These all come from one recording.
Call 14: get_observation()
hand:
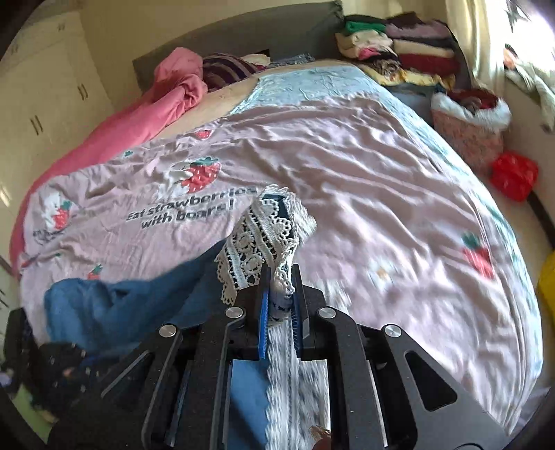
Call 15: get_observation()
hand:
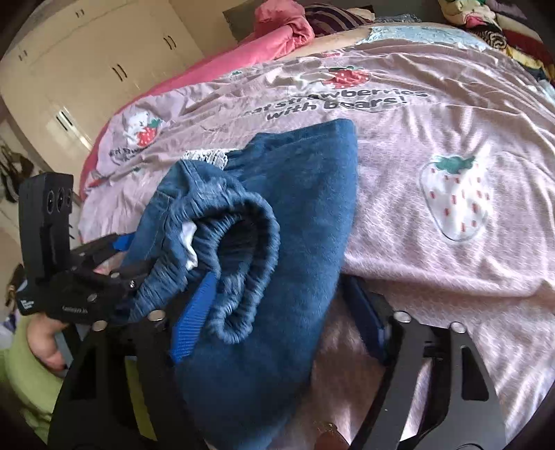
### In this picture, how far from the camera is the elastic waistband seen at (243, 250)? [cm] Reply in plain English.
The depth of the elastic waistband seen at (243, 250) is 11.8 centimetres.

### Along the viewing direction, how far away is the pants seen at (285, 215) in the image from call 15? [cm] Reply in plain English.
The distance between the camera and the pants seen at (285, 215) in the image from call 15 comes out to 12.5 centimetres.

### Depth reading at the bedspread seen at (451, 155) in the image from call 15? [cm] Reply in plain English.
The bedspread seen at (451, 155) in the image from call 15 is at a depth of 11.8 centimetres.

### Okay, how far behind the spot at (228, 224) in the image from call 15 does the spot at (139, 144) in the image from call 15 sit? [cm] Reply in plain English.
Subtracting the depth of the spot at (228, 224) in the image from call 15 from that of the spot at (139, 144) in the image from call 15 gives 39.4 centimetres.

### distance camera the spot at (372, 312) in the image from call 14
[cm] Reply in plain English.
The z-distance from the camera to the spot at (372, 312) in the image from call 14 is 17.3 centimetres.

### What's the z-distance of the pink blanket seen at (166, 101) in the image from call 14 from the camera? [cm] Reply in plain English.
Looking through the camera, the pink blanket seen at (166, 101) in the image from call 14 is about 83.2 centimetres away.

